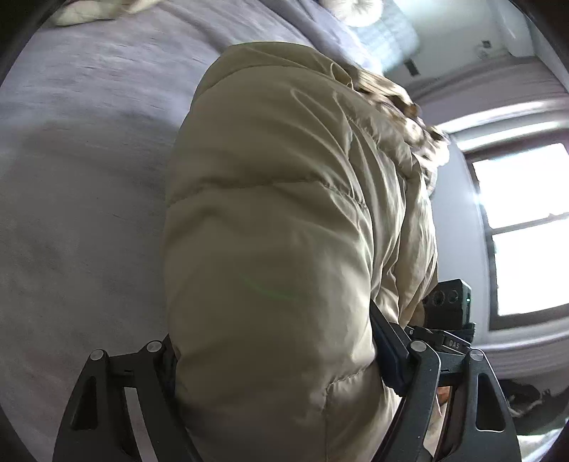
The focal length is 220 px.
**Checking: how far is the point at (136, 181) from my camera right now? Report lengths in cm.**
17.7 cm

**Where in the image can you see the bulky beige puffer jacket?**
(284, 213)

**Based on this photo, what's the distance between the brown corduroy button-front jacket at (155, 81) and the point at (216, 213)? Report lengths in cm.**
I can't spot any brown corduroy button-front jacket.

